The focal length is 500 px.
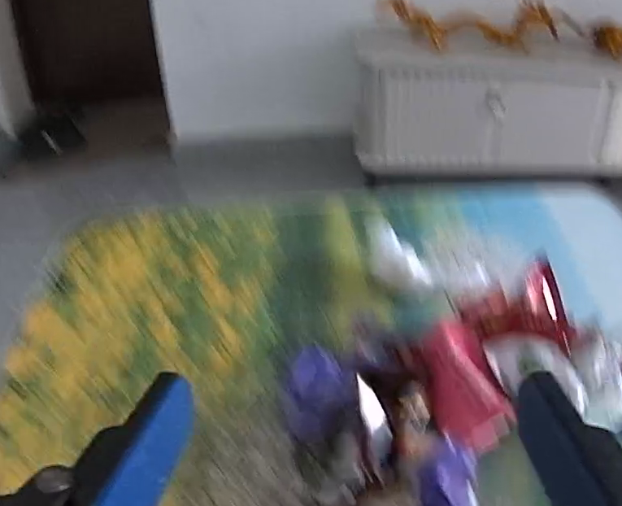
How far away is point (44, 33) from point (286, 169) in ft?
4.710

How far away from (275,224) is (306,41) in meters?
1.012

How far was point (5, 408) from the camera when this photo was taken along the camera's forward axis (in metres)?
0.321

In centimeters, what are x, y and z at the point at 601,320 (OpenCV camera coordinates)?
(22.7, 5.5, 34.2)

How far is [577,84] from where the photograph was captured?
1043 millimetres

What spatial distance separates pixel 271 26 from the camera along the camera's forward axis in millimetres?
1293

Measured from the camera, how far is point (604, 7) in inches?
44.88

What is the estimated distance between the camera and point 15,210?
148.1cm

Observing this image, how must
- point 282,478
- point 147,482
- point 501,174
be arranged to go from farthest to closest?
point 501,174 → point 282,478 → point 147,482

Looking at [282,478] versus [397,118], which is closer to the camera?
[282,478]

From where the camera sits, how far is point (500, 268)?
0.403 meters

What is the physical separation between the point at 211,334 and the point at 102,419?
4.20 inches

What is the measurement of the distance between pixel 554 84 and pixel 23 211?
162.5 cm

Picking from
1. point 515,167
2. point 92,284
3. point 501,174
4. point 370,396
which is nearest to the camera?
point 370,396

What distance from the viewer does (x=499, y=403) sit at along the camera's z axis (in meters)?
0.254

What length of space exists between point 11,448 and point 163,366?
136 millimetres

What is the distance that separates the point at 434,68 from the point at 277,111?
1.827 ft

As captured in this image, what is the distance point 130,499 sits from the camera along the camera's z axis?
7.9 centimetres

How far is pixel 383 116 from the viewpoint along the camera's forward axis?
1.145 metres

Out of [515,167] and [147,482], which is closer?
[147,482]

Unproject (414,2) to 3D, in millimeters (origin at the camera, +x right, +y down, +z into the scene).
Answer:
(269, -680, 1209)

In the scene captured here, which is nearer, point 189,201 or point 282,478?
point 282,478

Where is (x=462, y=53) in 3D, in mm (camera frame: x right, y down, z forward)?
(357, -481, 1092)
